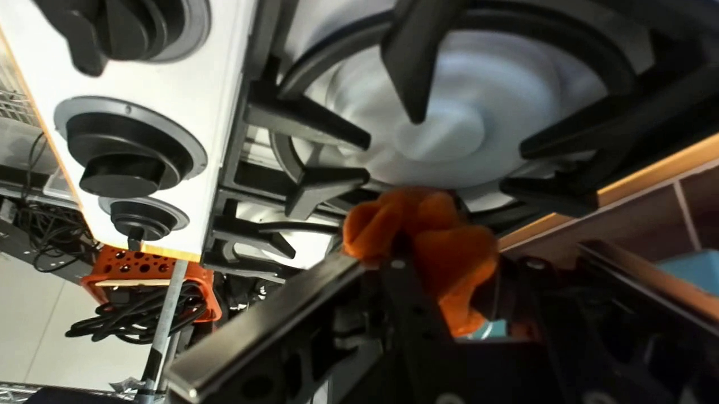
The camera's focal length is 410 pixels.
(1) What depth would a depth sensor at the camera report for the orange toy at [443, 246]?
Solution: 134mm.
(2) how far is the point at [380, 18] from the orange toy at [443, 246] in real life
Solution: 71mm.
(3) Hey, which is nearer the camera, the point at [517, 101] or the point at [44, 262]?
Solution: The point at [517, 101].
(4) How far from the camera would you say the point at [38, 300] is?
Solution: 1472mm.
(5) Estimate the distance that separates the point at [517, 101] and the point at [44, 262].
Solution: 1297mm.
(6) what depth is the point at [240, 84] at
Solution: 135mm.
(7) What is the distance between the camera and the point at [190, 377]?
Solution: 80mm.
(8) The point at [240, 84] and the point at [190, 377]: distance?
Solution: 91mm.
